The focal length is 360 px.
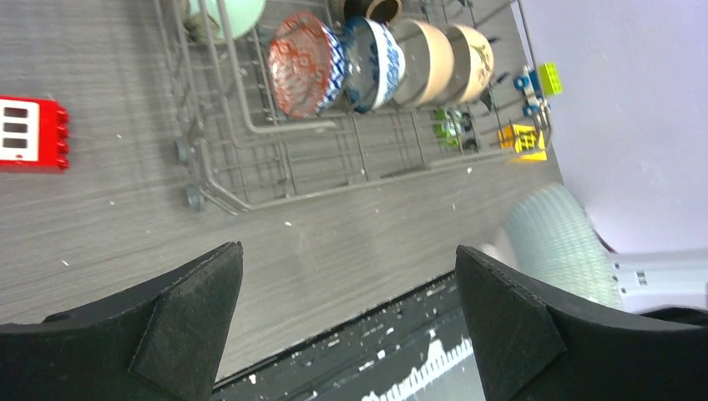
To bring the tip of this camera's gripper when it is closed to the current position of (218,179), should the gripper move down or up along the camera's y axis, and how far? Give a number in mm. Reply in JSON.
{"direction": "up", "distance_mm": 46}

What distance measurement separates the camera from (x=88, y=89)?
377 millimetres

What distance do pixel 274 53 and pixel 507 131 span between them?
48.1cm

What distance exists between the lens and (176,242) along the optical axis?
39.8cm

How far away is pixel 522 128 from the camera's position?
2.315 feet

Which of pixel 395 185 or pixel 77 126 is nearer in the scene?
pixel 77 126

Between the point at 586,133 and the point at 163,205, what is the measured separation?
0.814 m

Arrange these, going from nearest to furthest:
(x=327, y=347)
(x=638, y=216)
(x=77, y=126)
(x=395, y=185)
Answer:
1. (x=77, y=126)
2. (x=327, y=347)
3. (x=395, y=185)
4. (x=638, y=216)

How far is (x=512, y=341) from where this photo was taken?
95 mm

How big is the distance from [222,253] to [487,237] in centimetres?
60.7

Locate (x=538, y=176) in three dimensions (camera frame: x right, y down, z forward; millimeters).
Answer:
(391, -55, 757)

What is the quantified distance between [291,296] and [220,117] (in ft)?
0.779

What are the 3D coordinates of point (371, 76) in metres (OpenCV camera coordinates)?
(0.021, -0.154, 0.440)

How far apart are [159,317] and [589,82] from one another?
88.6 centimetres

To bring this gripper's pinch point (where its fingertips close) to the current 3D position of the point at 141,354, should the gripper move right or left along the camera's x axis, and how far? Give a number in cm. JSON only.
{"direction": "left", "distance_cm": 4.3}

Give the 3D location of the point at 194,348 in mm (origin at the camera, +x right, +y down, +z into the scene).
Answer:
(-46, 42, 103)

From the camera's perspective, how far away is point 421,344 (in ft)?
1.761

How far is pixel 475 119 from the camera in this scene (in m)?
0.634

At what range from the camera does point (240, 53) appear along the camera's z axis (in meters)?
0.466

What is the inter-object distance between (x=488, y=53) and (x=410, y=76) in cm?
12.5

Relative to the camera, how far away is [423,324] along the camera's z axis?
547mm

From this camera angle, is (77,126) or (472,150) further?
(472,150)

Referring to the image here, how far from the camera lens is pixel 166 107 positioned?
41.4 centimetres

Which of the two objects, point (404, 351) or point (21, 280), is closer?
point (21, 280)

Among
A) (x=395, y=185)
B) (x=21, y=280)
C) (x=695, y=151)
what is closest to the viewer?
(x=21, y=280)

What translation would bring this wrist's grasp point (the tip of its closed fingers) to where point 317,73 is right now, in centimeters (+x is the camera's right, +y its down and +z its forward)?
(-3.7, -16.0, 24.9)

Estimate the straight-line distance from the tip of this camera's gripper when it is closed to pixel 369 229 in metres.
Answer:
0.379
